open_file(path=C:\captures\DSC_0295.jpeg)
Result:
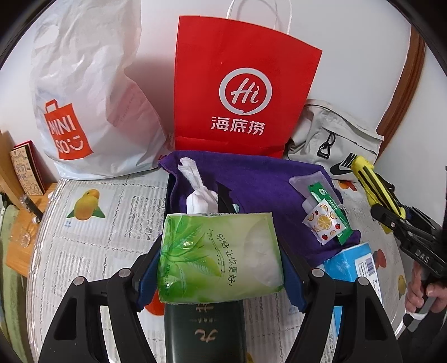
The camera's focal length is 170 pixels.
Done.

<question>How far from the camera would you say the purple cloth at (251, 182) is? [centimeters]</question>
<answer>As far as I can tell, the purple cloth at (251, 182) is 32.5 centimetres from the camera.</answer>
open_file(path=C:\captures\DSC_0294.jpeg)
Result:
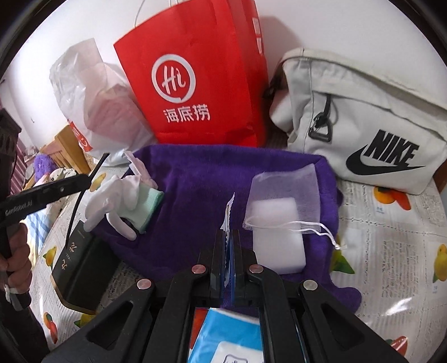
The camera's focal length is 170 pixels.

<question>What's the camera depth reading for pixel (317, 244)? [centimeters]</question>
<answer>The scene depth at pixel (317, 244) is 14.0 centimetres.</answer>
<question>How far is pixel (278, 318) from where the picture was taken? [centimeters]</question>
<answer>The depth of pixel (278, 318) is 4.4 centimetres.</answer>
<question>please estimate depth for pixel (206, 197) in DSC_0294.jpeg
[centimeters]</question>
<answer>The camera's distance to pixel (206, 197) in DSC_0294.jpeg comes out to 25.0 centimetres.</answer>
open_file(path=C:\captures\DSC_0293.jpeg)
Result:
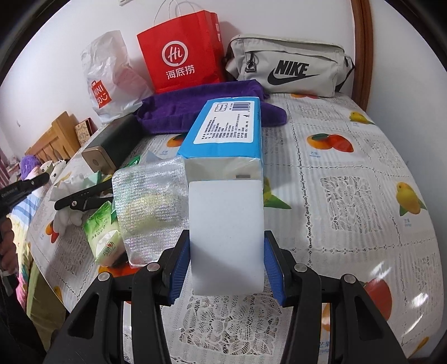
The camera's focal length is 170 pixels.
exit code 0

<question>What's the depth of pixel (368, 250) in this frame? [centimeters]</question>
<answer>The distance from the camera to pixel (368, 250) is 12.2 centimetres.</answer>
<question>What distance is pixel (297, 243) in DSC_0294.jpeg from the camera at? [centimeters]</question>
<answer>As far as I can tell, pixel (297, 243) in DSC_0294.jpeg is 14.5 centimetres from the camera.</answer>
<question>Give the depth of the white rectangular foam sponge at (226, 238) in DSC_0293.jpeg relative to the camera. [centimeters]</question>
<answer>Looking through the camera, the white rectangular foam sponge at (226, 238) in DSC_0293.jpeg is about 10.9 centimetres away.</answer>
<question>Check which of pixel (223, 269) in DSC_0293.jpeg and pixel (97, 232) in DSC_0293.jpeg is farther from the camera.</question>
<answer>Of pixel (223, 269) in DSC_0293.jpeg and pixel (97, 232) in DSC_0293.jpeg, the more distant from the viewpoint is pixel (97, 232) in DSC_0293.jpeg.</answer>
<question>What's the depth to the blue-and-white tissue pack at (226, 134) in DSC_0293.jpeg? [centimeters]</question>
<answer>The distance from the camera to the blue-and-white tissue pack at (226, 134) in DSC_0293.jpeg is 18.0 centimetres.</answer>
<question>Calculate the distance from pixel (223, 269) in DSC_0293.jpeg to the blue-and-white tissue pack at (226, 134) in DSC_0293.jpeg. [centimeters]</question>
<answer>Between pixel (223, 269) in DSC_0293.jpeg and the blue-and-white tissue pack at (226, 134) in DSC_0293.jpeg, the distance is 13.5 centimetres.</answer>
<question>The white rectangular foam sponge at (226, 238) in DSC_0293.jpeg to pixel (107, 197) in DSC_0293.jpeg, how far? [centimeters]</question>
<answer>The white rectangular foam sponge at (226, 238) in DSC_0293.jpeg and pixel (107, 197) in DSC_0293.jpeg are 21.3 centimetres apart.</answer>
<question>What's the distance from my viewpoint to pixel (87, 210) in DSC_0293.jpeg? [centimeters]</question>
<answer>Pixel (87, 210) in DSC_0293.jpeg is at a depth of 21.8 centimetres.</answer>
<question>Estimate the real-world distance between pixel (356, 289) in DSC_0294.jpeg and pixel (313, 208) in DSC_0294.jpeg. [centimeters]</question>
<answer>From pixel (356, 289) in DSC_0294.jpeg to pixel (313, 208) in DSC_0294.jpeg it is 11.1 centimetres.</answer>
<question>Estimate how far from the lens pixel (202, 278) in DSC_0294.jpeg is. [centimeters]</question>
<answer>From the lens, pixel (202, 278) in DSC_0294.jpeg is about 7.2 centimetres away.</answer>
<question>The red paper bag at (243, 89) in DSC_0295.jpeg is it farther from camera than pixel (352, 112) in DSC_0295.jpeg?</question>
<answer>nope</answer>
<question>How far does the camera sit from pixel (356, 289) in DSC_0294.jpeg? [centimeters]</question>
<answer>Seen from the camera, pixel (356, 289) in DSC_0294.jpeg lies at a depth of 11.9 centimetres.</answer>
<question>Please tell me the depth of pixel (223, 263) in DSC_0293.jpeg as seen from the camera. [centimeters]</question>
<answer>The scene depth at pixel (223, 263) in DSC_0293.jpeg is 10.4 centimetres.</answer>
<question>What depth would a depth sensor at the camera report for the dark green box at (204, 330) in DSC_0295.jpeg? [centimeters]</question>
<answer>From where the picture was taken, the dark green box at (204, 330) in DSC_0295.jpeg is about 12.1 centimetres away.</answer>
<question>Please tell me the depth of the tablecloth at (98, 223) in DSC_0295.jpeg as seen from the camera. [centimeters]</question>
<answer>Seen from the camera, the tablecloth at (98, 223) in DSC_0295.jpeg lies at a depth of 22.0 centimetres.</answer>
